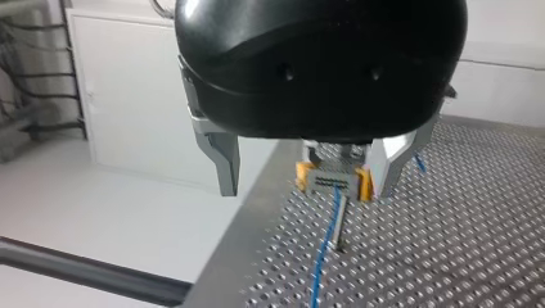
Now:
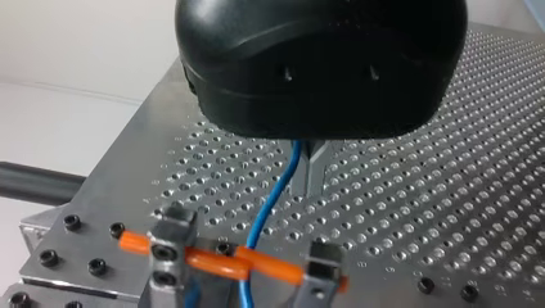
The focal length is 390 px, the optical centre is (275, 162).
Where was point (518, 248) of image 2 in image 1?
out of view
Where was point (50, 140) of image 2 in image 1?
[138, 224]
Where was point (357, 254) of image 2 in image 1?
out of view
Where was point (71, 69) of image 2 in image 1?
[159, 161]
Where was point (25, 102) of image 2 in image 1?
[119, 189]
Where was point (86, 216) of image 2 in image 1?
out of view
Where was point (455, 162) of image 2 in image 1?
[506, 280]
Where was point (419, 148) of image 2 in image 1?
[471, 265]
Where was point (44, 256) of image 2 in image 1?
out of view
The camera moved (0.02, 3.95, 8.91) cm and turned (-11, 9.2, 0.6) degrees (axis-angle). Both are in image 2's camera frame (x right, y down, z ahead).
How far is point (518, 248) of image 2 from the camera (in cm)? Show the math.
In image 1: out of view, so can't triangulate
Estimated depth ≈ 31.2 cm
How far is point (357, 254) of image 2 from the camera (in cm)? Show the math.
In image 1: out of view, so can't triangulate
Estimated depth ≈ 28.2 cm
